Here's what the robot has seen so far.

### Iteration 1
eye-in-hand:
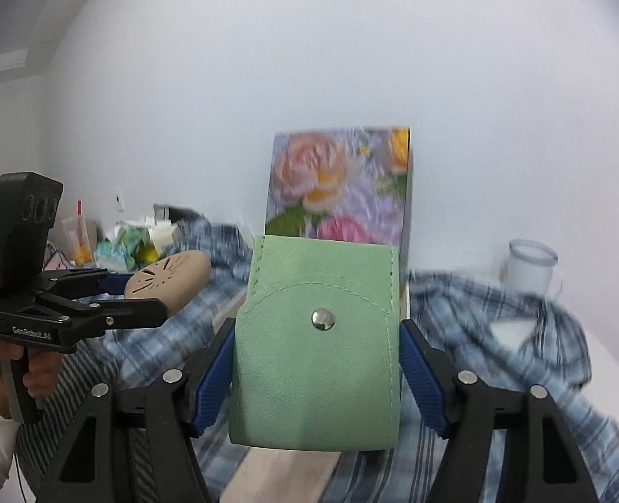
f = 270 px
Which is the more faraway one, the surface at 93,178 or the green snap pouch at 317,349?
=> the surface at 93,178
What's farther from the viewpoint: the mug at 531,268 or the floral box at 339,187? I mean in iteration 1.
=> the floral box
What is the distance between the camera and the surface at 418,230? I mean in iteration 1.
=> approx. 55.0 centimetres

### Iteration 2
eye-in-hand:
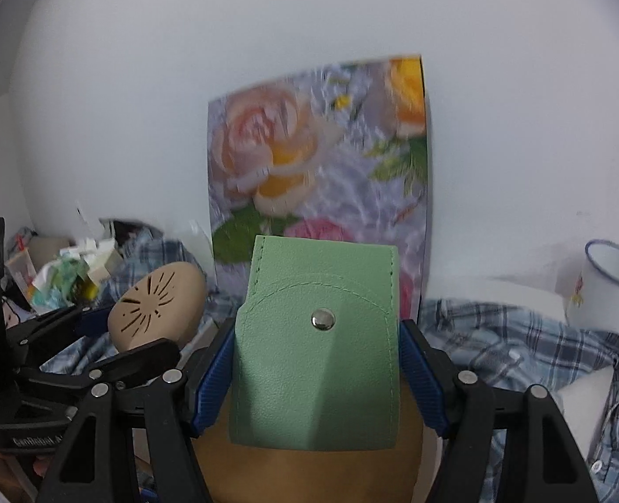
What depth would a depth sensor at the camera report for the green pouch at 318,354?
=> approx. 10.3 centimetres
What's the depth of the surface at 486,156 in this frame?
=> approx. 26.7 centimetres
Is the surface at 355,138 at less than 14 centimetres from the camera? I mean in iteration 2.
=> nope

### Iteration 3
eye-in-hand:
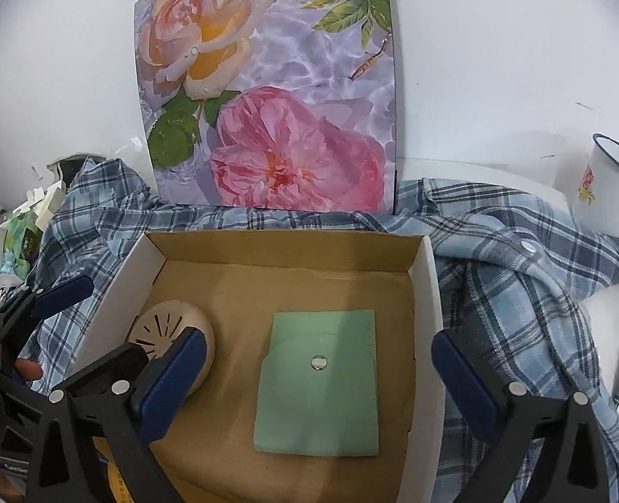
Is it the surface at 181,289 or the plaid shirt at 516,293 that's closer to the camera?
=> the plaid shirt at 516,293
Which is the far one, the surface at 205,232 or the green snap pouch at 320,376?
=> the surface at 205,232
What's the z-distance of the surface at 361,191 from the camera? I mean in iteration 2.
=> approx. 27.1 centimetres
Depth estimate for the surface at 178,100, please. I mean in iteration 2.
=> approx. 38.3 centimetres

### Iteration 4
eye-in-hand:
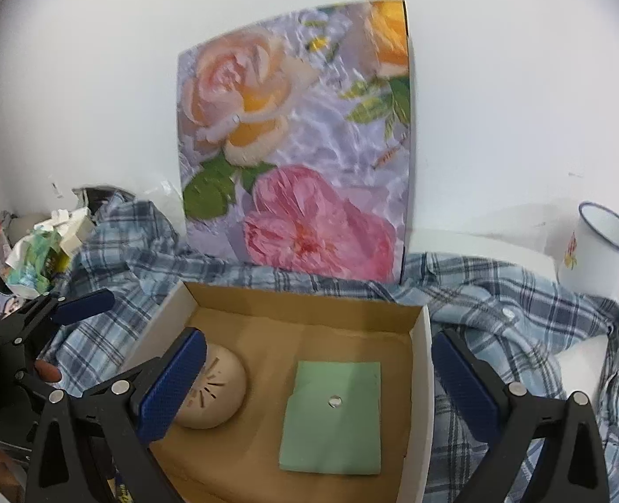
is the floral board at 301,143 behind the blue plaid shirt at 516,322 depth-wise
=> yep
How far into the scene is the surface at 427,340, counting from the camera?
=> approx. 17.2 centimetres
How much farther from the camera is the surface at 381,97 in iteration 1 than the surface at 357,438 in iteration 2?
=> 39.3 centimetres
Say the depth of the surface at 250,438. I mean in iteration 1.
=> approx. 8.6 centimetres
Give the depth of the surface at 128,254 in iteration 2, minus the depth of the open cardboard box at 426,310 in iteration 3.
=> 29.2 centimetres
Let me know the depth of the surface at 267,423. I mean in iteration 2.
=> approx. 9.0 centimetres
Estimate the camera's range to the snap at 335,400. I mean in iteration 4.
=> approx. 18.2 centimetres
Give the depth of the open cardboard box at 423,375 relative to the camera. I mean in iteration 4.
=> approx. 16.3 centimetres
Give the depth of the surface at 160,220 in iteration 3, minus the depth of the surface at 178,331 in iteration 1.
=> -10.1 centimetres
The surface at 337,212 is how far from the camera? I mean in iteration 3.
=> approx. 24.2 centimetres
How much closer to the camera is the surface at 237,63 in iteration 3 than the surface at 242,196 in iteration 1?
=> 49.9 centimetres
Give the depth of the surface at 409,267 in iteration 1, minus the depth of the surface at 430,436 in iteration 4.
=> 46.5 centimetres
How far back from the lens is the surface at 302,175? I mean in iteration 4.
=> approx. 26.8 centimetres
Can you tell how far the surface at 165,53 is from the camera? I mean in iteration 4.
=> approx. 29.4 centimetres
